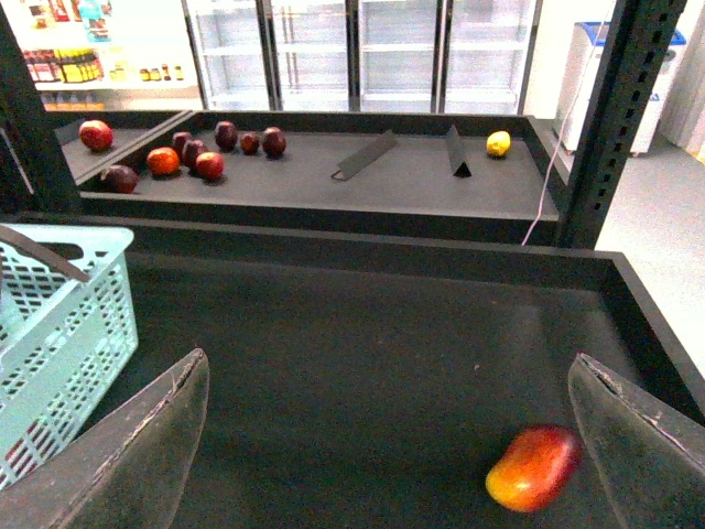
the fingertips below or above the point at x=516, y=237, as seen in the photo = below
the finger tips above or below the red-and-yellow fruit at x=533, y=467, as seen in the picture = above
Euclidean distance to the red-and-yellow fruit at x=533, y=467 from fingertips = 0.430 meters
